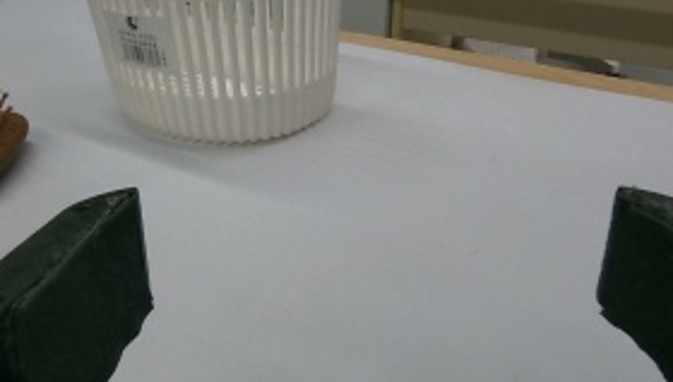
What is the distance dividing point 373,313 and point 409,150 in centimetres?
12.7

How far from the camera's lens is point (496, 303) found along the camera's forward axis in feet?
0.65

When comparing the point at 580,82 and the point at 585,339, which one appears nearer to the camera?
the point at 585,339

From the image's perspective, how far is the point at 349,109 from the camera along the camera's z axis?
34.5 cm

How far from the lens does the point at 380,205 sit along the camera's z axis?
0.825ft

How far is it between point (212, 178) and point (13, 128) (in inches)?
4.48

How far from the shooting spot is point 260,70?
0.903 ft

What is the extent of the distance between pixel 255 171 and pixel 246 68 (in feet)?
0.18

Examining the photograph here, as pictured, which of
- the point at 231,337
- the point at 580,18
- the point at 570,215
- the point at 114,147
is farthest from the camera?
the point at 580,18

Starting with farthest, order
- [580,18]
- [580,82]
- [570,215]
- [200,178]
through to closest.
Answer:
[580,18] → [580,82] → [200,178] → [570,215]

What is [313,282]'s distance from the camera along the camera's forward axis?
20.7 cm

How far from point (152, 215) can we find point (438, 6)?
136.7cm

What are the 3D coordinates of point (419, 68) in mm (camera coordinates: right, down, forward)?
(65, -97, 411)

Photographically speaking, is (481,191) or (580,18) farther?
(580,18)

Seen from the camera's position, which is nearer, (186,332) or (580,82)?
(186,332)

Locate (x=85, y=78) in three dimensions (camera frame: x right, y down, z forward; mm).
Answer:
(-189, -85, 386)

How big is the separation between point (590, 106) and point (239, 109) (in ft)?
0.77

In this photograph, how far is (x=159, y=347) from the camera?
7.05 inches

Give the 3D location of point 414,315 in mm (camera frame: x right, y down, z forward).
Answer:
(28, 46, 193)

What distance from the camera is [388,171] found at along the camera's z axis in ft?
0.91

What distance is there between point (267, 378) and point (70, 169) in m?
0.18

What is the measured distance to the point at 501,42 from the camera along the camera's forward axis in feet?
4.69

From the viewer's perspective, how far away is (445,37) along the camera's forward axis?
164.5 centimetres
